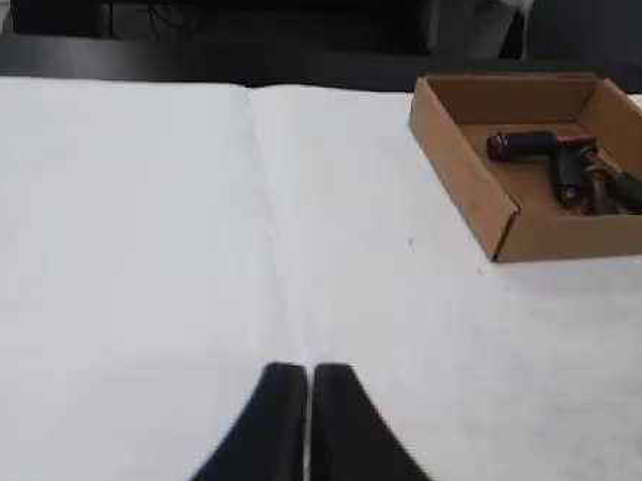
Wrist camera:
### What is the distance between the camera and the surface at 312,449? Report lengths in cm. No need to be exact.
11 cm

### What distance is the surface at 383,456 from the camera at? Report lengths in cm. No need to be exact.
9 cm

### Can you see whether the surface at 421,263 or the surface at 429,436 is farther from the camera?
the surface at 421,263

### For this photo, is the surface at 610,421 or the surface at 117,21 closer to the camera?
the surface at 610,421

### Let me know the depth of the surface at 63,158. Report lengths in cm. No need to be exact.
44 cm

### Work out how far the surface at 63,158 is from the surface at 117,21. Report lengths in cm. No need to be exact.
182 cm

